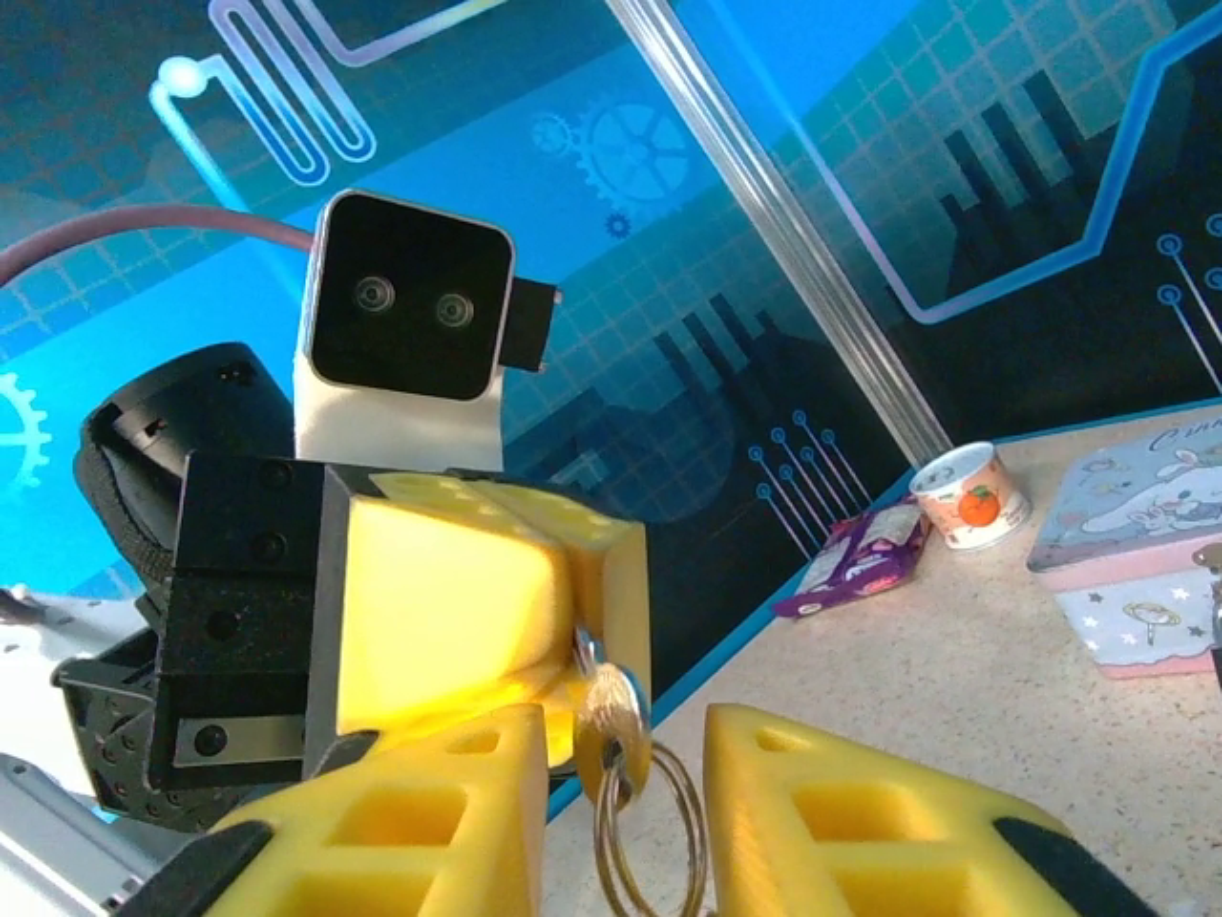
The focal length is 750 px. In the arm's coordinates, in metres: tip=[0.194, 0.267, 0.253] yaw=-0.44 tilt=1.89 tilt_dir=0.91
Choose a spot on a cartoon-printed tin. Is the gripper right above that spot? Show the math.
Cartoon-printed tin: at (1138, 505)
Where the gripper would land: (624, 744)
Gap right in the image ≈ 0.221 m
Gap up in the image ≈ 0.296 m
Image right, in the arm's axes = (cos(yaw), sin(yaw)) = (cos(-0.44), sin(-0.44)) = (0.905, -0.426)
Image up, in the arm's axes = (-sin(yaw), cos(yaw)) = (0.426, 0.905)
Move = gap right × image right + gap up × image up = 0.221 × (0.905, -0.426) + 0.296 × (0.426, 0.905) = (0.326, 0.174) m
Goal = tip + move = (0.194, 0.267) + (0.326, 0.174) = (0.520, 0.441) m
Length of the move = √(0.326² + 0.174²) = 0.370 m
Lined up (within 0.02 m)? 0.370 ≥ 0.02, so no
